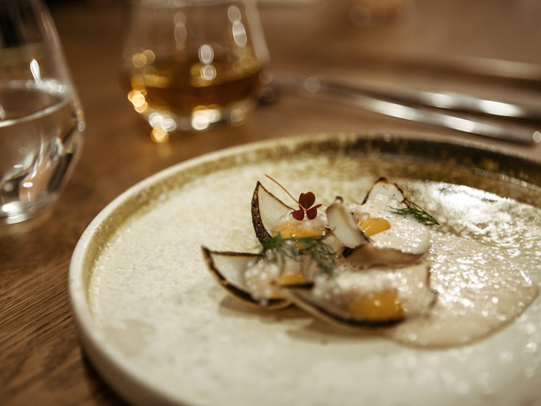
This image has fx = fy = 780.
the garnished appetizer @ (335, 257) depth from viewpoint = 11.6 inches
lens-to-orange puree dot @ (377, 306) distance = 10.5 inches
the dill sprig @ (298, 248) depth value = 11.6 inches
the glass base @ (4, 212) z-depth = 14.5 inches
which farther the point at (222, 204) vs the point at (144, 143) = the point at (144, 143)
estimated depth of the amber liquid in glass = 18.1 inches
further back: the point at (51, 214) or the point at (535, 329) = the point at (51, 214)
dist the garnished appetizer @ (335, 257) to the amber liquid in glass @ (192, 86) = 7.7 inches
